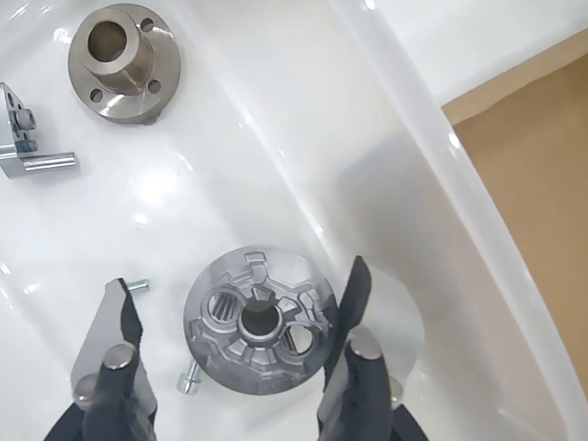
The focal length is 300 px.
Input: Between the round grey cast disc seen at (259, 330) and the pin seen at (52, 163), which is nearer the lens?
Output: The round grey cast disc, by the look of it.
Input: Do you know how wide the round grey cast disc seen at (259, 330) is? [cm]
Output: About 5.6 cm.
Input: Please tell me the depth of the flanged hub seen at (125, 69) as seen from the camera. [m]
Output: Approximately 0.137 m.
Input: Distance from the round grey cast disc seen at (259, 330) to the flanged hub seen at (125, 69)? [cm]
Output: It comes to 13.3 cm.
